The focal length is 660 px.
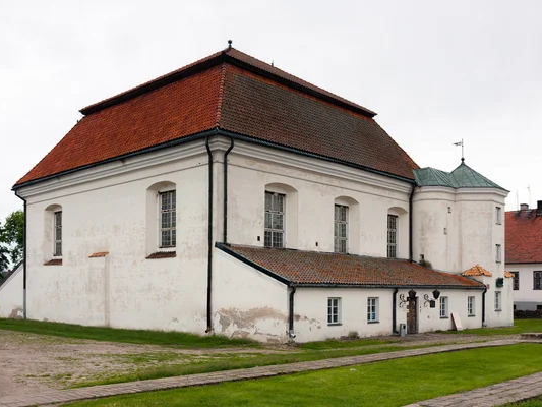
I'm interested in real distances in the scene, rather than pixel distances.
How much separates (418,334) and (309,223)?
19.8 ft

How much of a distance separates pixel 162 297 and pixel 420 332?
10385 mm

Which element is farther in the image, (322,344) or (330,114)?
(330,114)

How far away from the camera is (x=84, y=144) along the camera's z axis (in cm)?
2943

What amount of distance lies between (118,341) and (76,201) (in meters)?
9.34

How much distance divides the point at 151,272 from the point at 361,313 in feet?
25.4

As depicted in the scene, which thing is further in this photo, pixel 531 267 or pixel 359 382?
pixel 531 267

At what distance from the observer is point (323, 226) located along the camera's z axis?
1029 inches

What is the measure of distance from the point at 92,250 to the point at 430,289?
14.0 m

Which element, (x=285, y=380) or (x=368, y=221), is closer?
(x=285, y=380)

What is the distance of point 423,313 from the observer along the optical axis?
2677cm

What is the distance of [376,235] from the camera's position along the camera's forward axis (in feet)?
95.1

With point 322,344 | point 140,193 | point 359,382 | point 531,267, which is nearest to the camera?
point 359,382

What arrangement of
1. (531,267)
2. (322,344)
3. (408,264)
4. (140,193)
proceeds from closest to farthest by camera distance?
1. (322,344)
2. (140,193)
3. (408,264)
4. (531,267)

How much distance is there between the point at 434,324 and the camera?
1078 inches

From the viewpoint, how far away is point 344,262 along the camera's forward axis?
2548 centimetres

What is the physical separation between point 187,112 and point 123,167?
3.54 metres

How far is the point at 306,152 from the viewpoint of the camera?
24.9 metres

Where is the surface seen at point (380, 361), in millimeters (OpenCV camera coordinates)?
(2402, 3459, 14579)

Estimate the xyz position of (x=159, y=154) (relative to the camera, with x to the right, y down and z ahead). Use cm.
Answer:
(-406, -179, 2406)

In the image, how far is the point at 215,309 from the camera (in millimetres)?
21697

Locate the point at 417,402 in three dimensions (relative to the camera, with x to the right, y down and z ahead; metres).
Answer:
(2.11, 2.87, 9.61)

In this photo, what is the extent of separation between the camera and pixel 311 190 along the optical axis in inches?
1005
